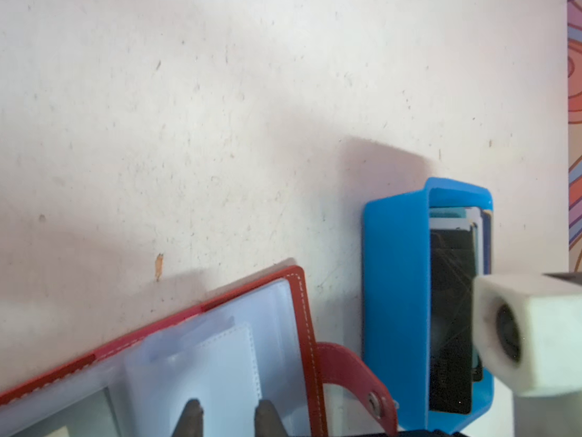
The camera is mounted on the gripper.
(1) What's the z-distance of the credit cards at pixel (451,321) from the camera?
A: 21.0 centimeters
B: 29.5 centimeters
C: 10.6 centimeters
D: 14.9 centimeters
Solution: A
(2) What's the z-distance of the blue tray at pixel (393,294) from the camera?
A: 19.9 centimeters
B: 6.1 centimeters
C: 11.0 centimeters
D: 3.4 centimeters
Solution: A
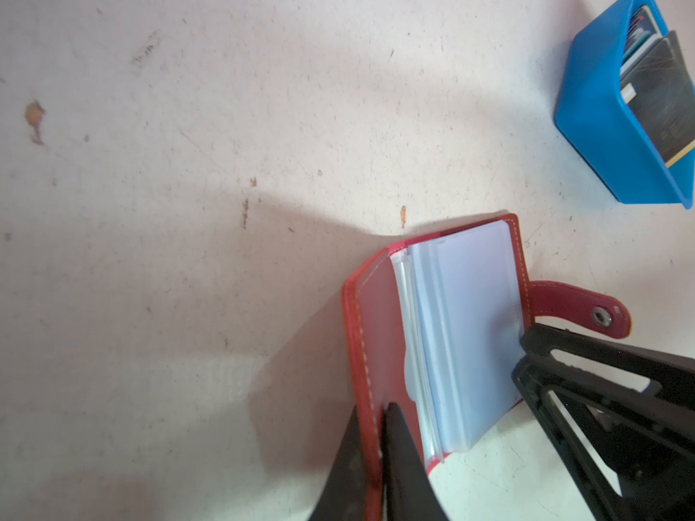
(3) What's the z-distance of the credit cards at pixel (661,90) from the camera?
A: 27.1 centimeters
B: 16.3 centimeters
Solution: B
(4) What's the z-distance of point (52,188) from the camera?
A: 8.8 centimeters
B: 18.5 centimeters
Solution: A
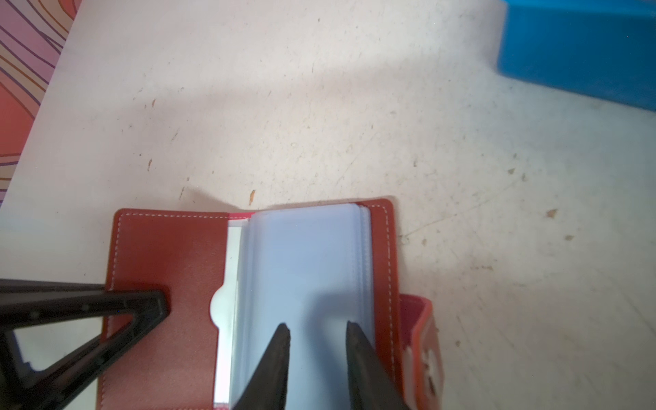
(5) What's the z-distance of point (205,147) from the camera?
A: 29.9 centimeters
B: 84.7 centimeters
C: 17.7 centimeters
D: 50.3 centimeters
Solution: C
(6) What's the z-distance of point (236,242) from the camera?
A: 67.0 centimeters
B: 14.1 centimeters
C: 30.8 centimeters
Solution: B
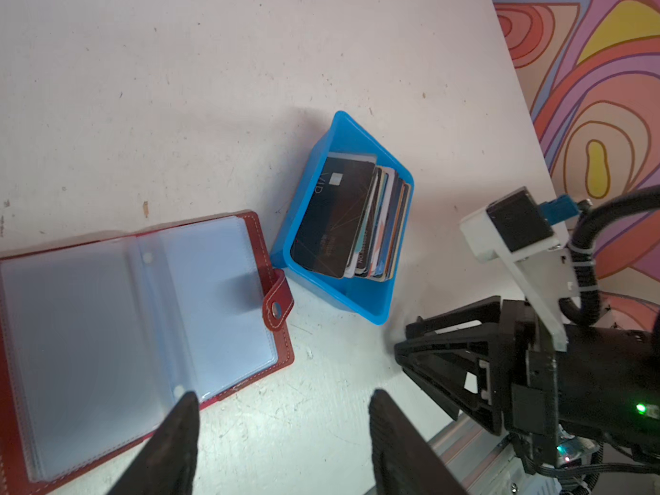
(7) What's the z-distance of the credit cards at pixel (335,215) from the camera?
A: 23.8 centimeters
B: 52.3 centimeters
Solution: A
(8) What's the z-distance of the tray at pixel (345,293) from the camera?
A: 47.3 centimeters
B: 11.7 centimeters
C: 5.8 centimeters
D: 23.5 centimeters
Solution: D
